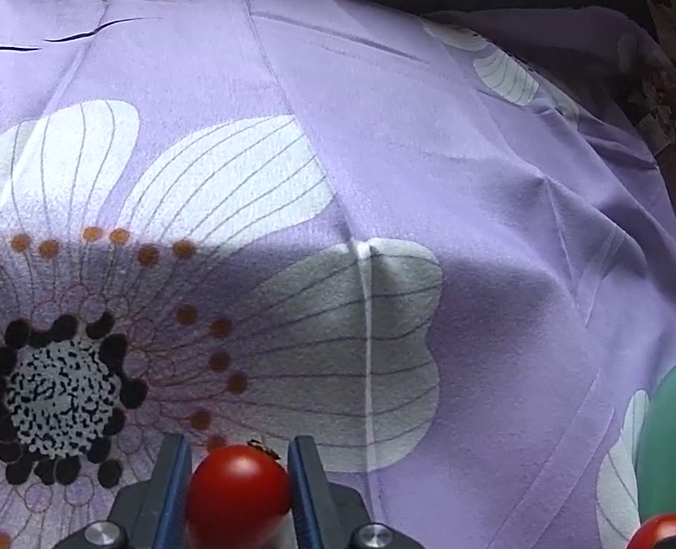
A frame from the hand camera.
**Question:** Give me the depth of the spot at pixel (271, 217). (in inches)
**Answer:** 5.4

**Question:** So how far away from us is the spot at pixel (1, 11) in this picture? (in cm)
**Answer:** 17.8

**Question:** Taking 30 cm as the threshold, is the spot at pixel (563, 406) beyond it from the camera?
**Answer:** Nope

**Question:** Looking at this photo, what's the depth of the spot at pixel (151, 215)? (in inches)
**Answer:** 4.8

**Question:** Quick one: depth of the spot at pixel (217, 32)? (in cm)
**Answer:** 23.1

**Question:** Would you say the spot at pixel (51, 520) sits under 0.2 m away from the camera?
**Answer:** Yep

